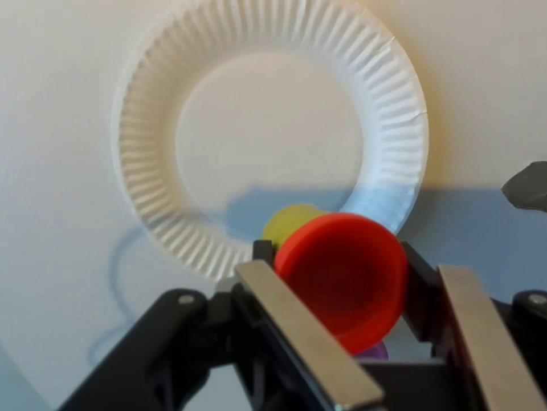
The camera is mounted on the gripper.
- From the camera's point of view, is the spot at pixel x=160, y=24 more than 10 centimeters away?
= yes
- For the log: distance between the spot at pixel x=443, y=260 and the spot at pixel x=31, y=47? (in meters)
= 0.348
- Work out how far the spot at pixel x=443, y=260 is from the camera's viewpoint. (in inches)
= 13.0
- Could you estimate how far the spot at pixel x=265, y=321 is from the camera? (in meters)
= 0.101
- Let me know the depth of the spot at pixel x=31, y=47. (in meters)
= 0.300
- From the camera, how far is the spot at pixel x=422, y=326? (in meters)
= 0.143
